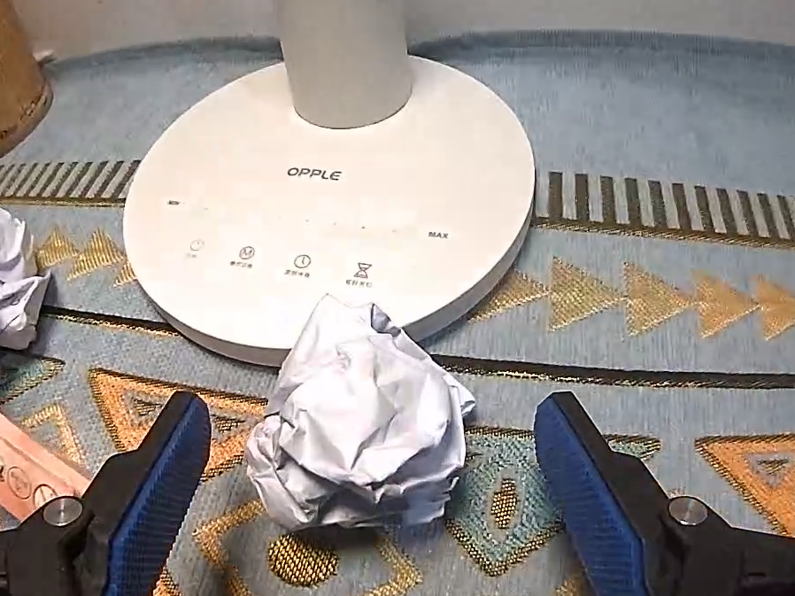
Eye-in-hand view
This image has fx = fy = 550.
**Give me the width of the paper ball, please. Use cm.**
Approximately 4.6 cm.

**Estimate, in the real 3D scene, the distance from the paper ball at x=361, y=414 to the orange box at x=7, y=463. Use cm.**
Roughly 9.1 cm.

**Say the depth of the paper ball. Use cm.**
Approximately 10.4 cm.

